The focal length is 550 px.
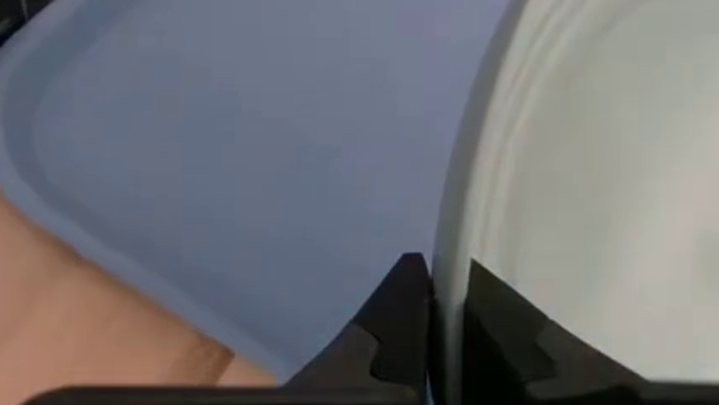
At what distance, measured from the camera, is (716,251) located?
0.149 m

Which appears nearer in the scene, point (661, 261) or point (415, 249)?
point (661, 261)

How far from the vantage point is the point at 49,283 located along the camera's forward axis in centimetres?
25.6

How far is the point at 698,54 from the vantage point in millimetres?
137

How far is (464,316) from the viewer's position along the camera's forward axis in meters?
0.079

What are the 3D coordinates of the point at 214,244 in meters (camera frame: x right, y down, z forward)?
(-0.078, 0.022, 0.296)

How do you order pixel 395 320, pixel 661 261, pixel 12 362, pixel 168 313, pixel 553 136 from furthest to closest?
1. pixel 168 313
2. pixel 12 362
3. pixel 661 261
4. pixel 553 136
5. pixel 395 320

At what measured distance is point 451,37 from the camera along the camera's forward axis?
41.7 cm

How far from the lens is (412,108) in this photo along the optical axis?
38.4cm

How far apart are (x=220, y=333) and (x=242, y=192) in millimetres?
81

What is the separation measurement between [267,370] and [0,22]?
0.661 ft

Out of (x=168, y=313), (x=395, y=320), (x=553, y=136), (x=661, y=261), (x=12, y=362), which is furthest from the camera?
(x=168, y=313)

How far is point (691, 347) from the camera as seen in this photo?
15.0cm

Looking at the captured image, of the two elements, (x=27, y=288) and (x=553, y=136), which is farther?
(x=27, y=288)

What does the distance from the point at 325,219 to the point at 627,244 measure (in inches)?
8.42

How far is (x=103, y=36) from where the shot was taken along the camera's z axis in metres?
0.289

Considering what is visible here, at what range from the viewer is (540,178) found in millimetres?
121

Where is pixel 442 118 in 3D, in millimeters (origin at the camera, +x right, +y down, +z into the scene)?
(61, -62, 395)

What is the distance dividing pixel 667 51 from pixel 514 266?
69 mm

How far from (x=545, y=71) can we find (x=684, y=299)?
81 mm

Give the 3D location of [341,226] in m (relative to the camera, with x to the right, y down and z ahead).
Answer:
(-0.011, 0.014, 0.336)

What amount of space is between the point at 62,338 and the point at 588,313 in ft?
0.754
